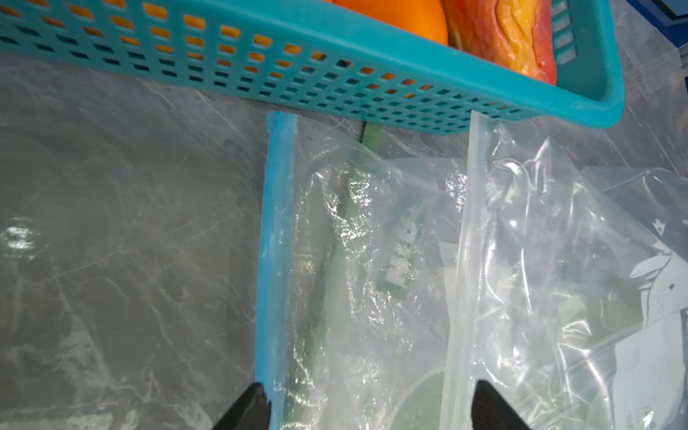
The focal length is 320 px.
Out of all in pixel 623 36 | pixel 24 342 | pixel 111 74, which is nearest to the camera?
pixel 24 342

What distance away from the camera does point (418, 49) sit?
0.103 metres

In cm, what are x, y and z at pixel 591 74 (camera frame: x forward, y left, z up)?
(16.9, -14.2, 7.5)

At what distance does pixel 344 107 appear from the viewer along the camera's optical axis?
0.607 feet

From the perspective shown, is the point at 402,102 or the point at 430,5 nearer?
the point at 430,5

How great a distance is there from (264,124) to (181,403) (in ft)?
0.453

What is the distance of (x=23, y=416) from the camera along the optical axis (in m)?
0.131

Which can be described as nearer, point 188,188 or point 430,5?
point 430,5

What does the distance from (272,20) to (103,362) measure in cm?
14.6

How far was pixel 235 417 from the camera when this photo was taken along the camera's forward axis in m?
0.079

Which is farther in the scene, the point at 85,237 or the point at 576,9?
the point at 576,9

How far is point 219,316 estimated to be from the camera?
16.2 cm

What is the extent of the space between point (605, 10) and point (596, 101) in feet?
0.192

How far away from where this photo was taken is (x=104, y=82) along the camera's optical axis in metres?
0.162

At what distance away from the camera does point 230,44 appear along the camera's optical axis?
123 millimetres

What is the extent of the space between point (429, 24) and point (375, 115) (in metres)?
0.064

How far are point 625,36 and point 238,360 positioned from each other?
24.98 inches

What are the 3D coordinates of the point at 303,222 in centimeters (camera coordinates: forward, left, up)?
(18.7, 2.3, -0.4)

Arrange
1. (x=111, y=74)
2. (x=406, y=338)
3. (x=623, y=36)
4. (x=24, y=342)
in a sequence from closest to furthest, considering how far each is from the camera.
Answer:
1. (x=24, y=342)
2. (x=111, y=74)
3. (x=406, y=338)
4. (x=623, y=36)

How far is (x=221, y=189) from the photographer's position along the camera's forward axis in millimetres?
174

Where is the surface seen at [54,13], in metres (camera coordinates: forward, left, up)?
(0.112, 0.093, 0.061)

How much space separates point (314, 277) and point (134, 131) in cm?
11.2

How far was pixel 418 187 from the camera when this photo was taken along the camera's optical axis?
22.5cm
